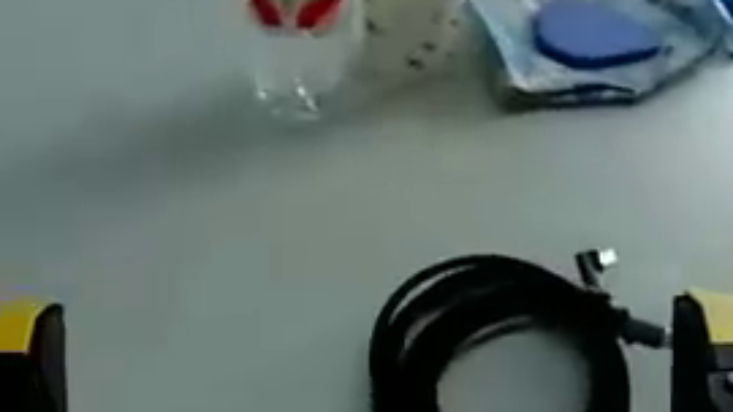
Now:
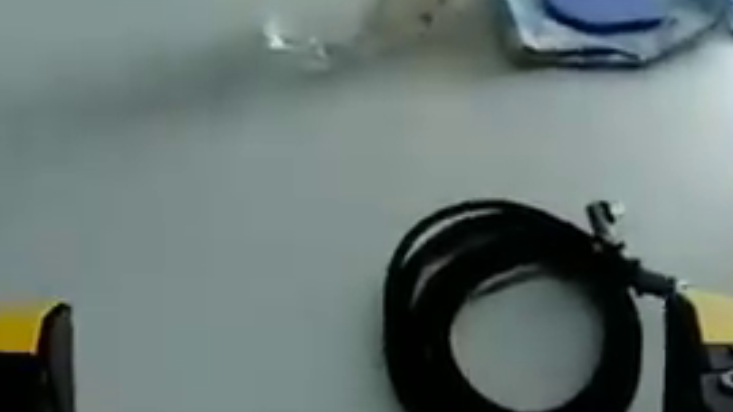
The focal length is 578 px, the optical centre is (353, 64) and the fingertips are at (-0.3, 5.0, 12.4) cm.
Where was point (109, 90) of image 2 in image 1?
[103, 147]
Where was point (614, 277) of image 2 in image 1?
[603, 328]
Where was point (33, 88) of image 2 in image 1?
[30, 144]
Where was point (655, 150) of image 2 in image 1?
[651, 183]
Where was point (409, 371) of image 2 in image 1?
out of view
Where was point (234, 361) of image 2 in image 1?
out of view
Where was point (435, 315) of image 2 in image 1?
[423, 369]
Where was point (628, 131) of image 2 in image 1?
[622, 168]
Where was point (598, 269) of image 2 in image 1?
[587, 321]
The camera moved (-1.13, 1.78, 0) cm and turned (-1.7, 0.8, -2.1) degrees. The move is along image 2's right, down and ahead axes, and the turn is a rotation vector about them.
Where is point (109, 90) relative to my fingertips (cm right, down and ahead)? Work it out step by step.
Match in image 1: (103, 147)
Lens distortion: too large to triangulate
Depth ≈ 28.6 cm
Right of the camera ≈ -12.9 cm
Down from the camera ≈ 1.4 cm
Offset = (right, down, depth) − fingertips = (-12.9, 1.4, 28.6) − (-0.3, 5.0, 12.4) = (-12.6, -3.6, 16.2) cm
Is that point where the fingertips would close? no
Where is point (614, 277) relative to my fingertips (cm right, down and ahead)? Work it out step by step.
Match in image 1: (603, 328)
Lens distortion: too large to triangulate
Depth ≈ 21.1 cm
Right of the camera ≈ 10.9 cm
Down from the camera ≈ 8.9 cm
Offset = (right, down, depth) − fingertips = (10.9, 8.9, 21.1) − (-0.3, 5.0, 12.4) = (11.2, 3.9, 8.7) cm
Is that point where the fingertips would close? no
